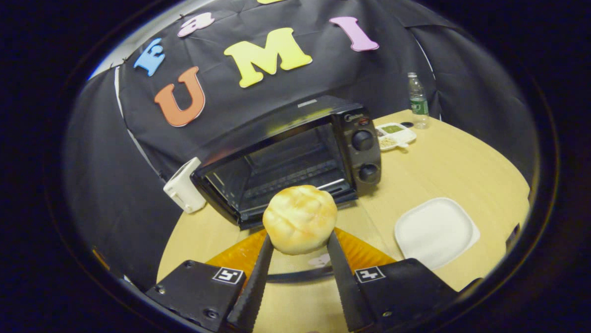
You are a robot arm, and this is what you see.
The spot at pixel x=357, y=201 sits 31.1 centimetres from the camera.
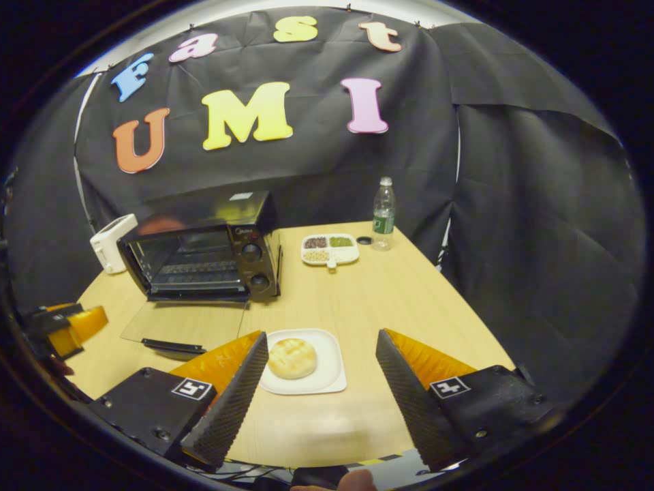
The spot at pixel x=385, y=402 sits 22.4 centimetres from the camera.
